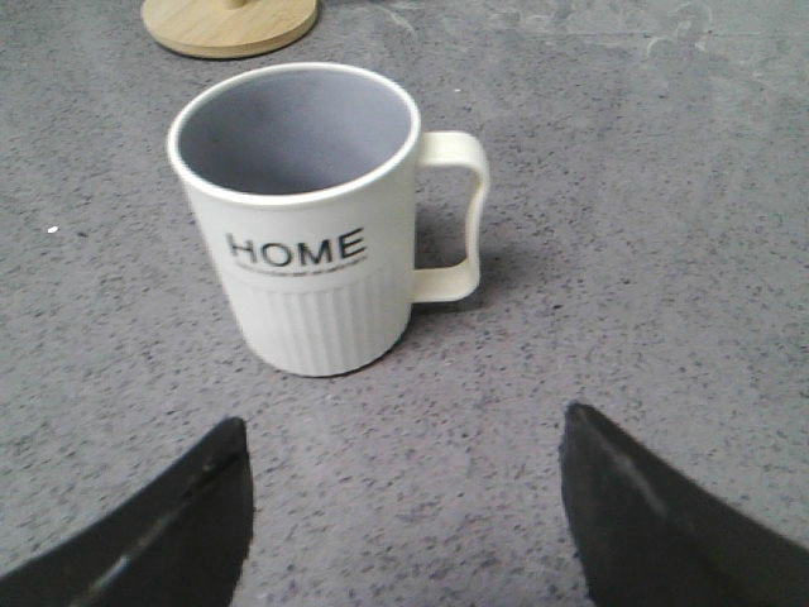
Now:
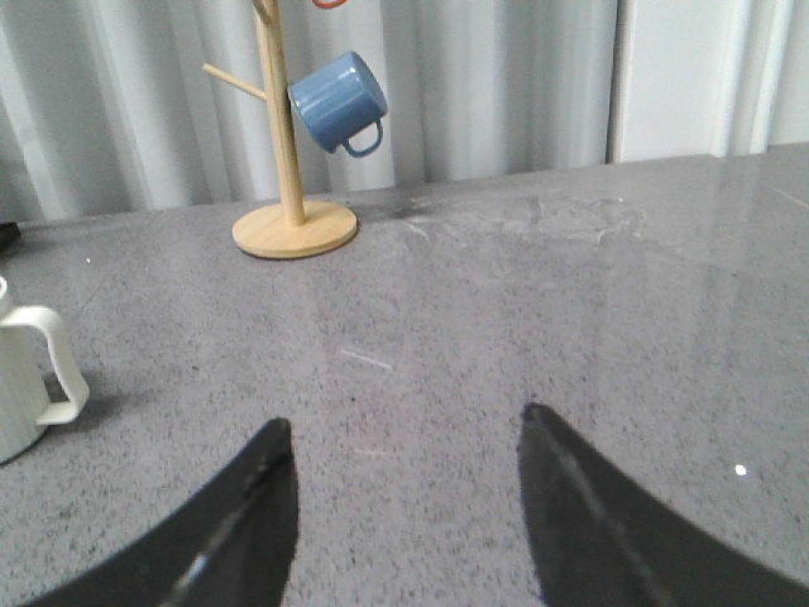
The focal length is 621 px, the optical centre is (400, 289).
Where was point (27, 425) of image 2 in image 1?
out of view
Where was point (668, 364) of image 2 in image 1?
[742, 262]
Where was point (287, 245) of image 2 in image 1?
[218, 39]
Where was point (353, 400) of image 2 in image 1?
hidden
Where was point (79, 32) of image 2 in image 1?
out of view
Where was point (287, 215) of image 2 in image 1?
out of view
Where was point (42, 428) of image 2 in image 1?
out of view
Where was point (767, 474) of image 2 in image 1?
out of view
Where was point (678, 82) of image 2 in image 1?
out of view
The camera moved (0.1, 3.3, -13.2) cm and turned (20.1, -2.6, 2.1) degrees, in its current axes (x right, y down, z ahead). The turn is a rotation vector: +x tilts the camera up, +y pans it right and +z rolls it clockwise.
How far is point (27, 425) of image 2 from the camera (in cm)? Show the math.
Same point in image 1: out of view, so can't triangulate
Depth by eye: about 37.6 cm
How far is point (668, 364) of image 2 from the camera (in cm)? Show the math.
Same point in image 1: (742, 262)
Lens distortion: small
Corrected for the turn = (742, 262) rotated by (-20.1, 2.6, -2.1) degrees = (799, 474)
Shift in x = 799 - 668 = 131 px
Pixels from centre = 799 - 400 = 399 px
Depth = (focal length * move right - pixels from centre * move ahead) / shift = (621 * 0.1 - 399 * (-13.2)) / 131 = (62.1 - (-5266.8)) / 131 = 5328.9 / 131 = 40.7 cm
